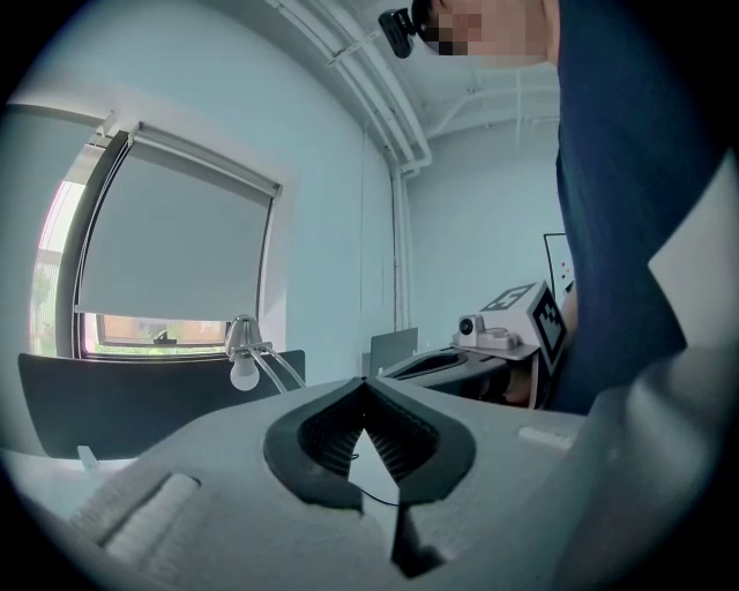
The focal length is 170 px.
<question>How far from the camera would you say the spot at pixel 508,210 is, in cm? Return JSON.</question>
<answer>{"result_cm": 132.6}</answer>
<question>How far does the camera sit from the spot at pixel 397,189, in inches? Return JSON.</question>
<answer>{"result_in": 66.2}</answer>
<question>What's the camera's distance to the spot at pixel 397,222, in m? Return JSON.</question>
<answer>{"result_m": 1.637}</answer>
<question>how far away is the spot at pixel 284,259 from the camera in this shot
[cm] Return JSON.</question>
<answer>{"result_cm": 65.1}</answer>
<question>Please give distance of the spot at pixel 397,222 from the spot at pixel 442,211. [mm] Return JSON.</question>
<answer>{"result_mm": 508}</answer>
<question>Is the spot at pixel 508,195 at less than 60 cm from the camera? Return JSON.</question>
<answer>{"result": false}</answer>
